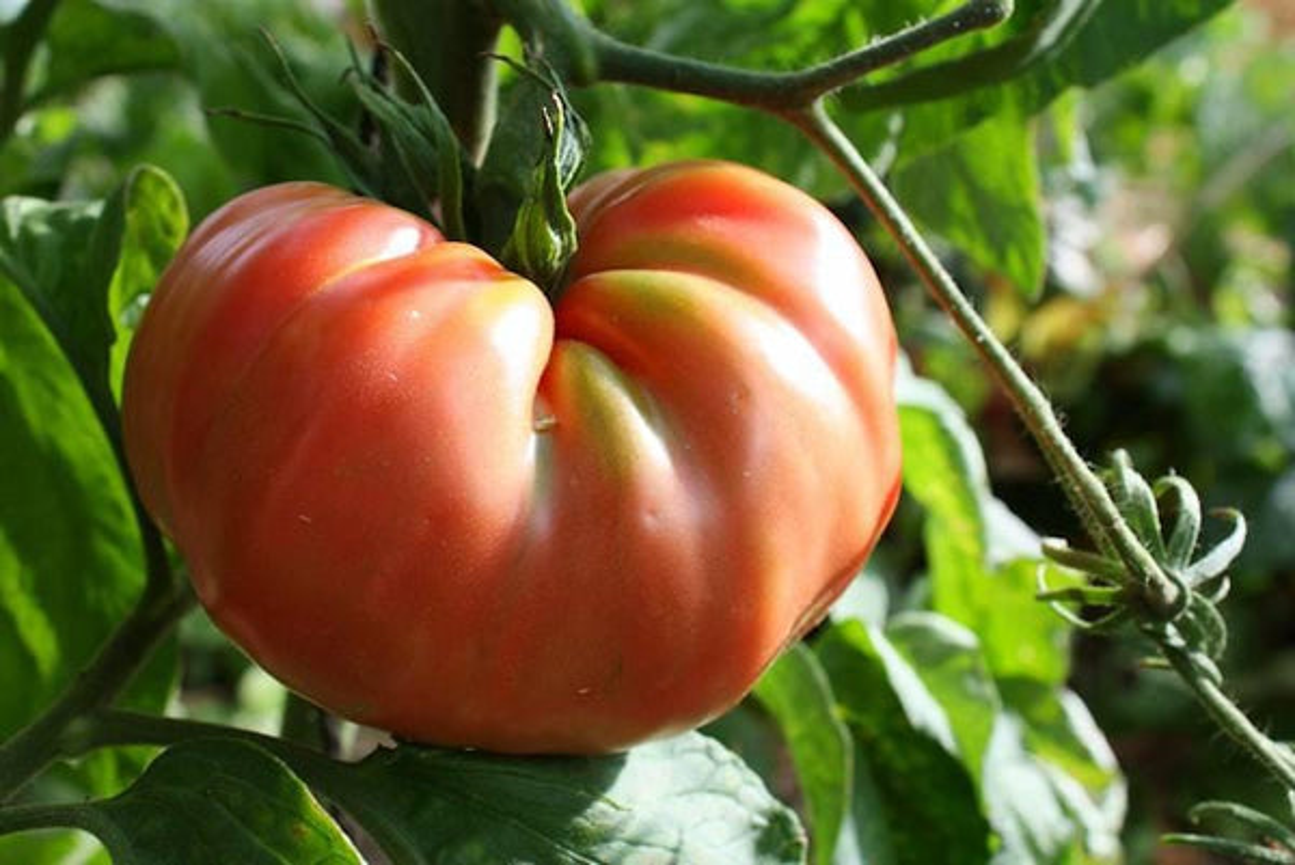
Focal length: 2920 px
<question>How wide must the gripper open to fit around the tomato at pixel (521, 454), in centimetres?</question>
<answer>9.8 centimetres</answer>
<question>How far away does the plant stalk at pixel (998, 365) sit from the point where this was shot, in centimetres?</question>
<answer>41.5 centimetres</answer>
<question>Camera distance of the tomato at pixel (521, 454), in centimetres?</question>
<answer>37.1 centimetres</answer>
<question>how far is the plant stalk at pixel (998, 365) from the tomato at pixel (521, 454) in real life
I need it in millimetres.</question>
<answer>80 millimetres</answer>
